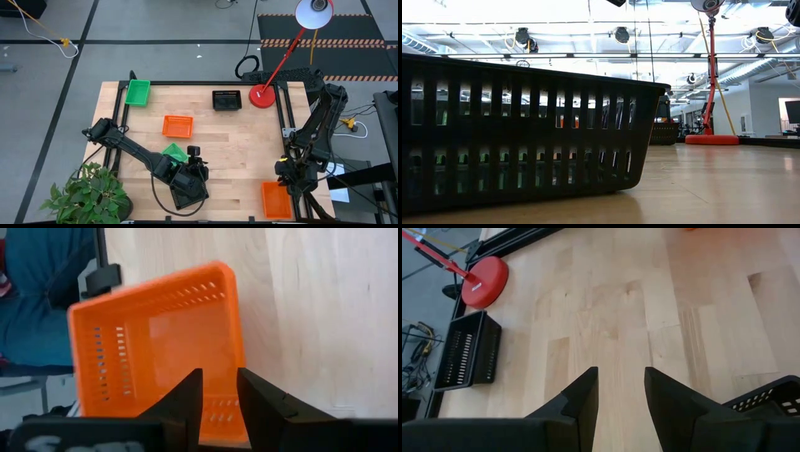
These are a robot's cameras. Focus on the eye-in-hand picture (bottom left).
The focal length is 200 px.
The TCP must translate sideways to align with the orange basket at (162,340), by 5.1 cm left.
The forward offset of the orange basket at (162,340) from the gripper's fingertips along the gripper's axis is 11.1 cm.
